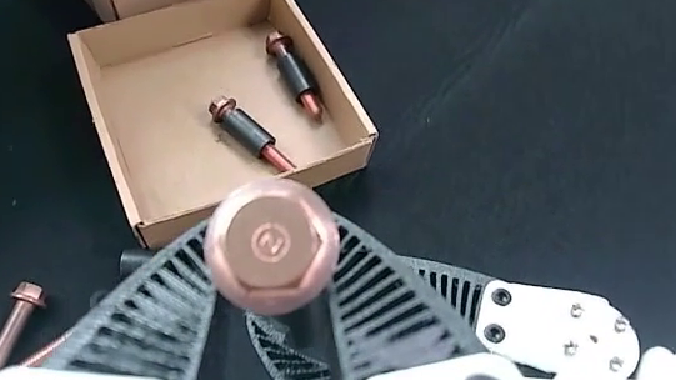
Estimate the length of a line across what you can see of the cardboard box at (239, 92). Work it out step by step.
Actual size ≈ 15.2 cm
Endpoints: (102, 145), (331, 57)
Size in pixels = √((331 − 102)² + (145 − 57)²) = 245 px
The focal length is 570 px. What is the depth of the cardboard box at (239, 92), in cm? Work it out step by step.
Depth = focal length × actual size / size in pixels = 570 × 15.2 / 245 = 35.4 cm
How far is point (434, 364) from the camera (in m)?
0.078
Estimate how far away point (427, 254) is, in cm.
35.0
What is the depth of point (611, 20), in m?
0.488
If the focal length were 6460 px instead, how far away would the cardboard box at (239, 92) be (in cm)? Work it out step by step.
Depth = focal length × actual size / size in pixels = 6460 × 15.2 / 245 = 400.8 cm
